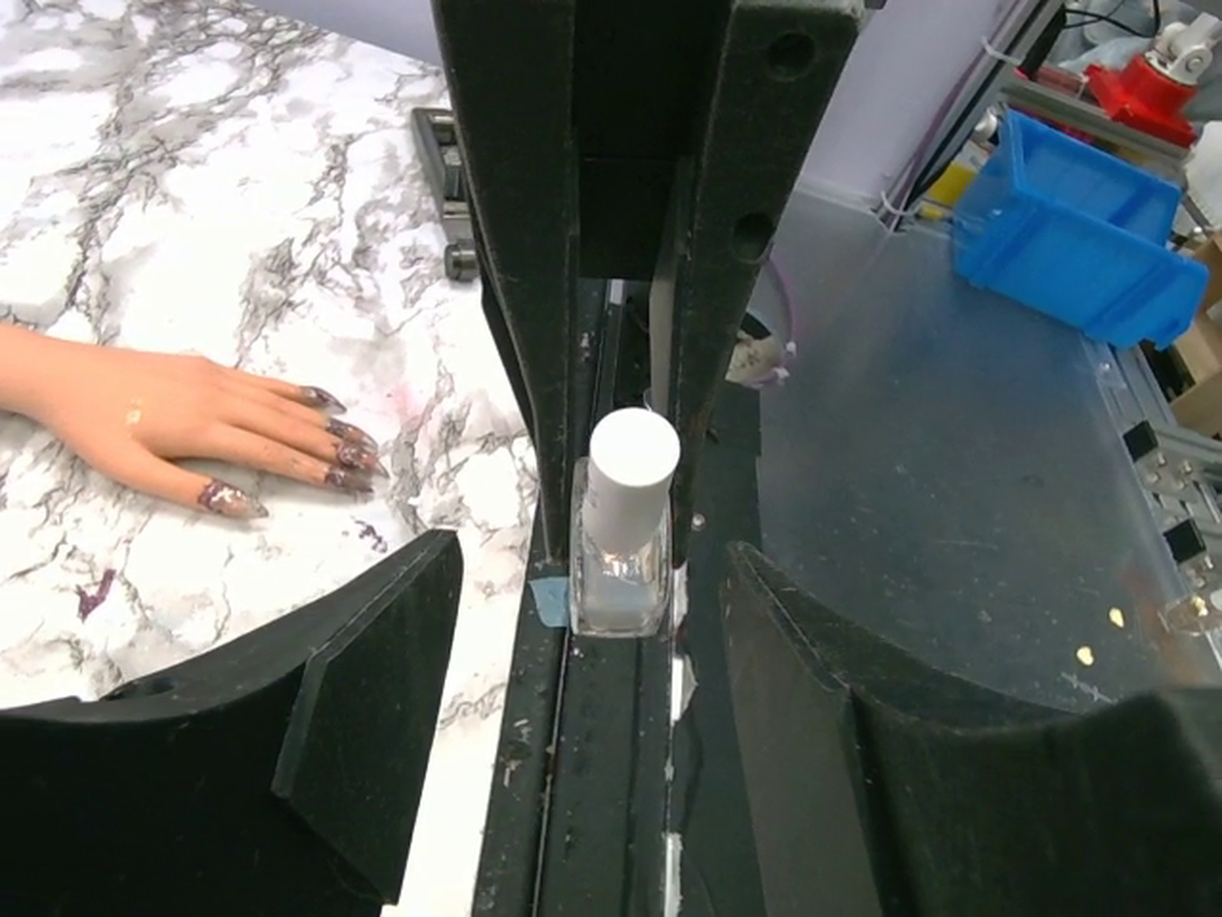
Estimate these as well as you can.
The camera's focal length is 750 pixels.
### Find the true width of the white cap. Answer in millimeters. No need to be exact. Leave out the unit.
14

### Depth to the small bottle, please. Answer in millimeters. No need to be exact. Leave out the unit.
125

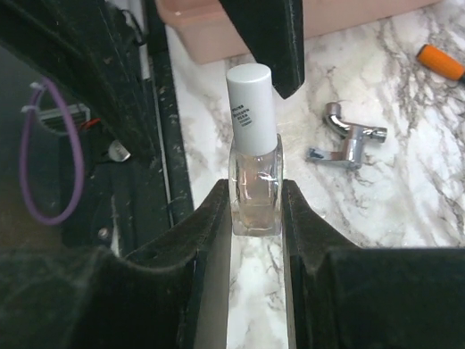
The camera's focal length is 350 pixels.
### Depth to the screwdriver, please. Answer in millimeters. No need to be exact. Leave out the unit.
470

